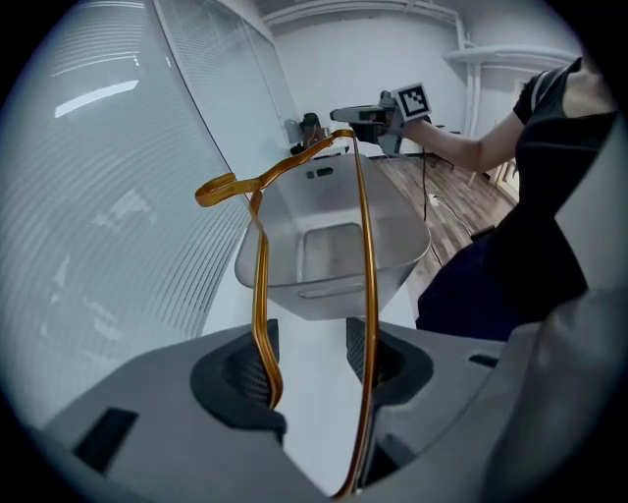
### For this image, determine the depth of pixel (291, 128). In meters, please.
About 1.569 meters from the camera.

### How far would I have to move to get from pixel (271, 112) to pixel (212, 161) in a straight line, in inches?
Straight line: 40.0 inches.

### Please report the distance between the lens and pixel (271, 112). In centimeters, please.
Around 104.0 centimeters.

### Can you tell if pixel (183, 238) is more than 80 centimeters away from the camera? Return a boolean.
False

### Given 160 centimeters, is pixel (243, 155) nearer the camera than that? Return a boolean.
True

